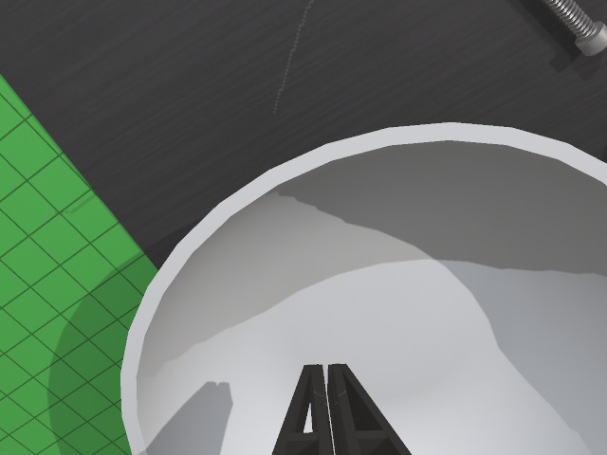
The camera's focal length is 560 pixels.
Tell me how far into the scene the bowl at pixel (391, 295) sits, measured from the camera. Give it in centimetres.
~13.7 cm.
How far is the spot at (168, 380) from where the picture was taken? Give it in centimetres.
~12.1 cm.
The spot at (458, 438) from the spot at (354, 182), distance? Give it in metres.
~0.082 m.
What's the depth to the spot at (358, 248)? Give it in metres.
~0.131 m.
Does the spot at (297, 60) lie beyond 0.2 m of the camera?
No.
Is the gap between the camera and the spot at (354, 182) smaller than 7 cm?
No.
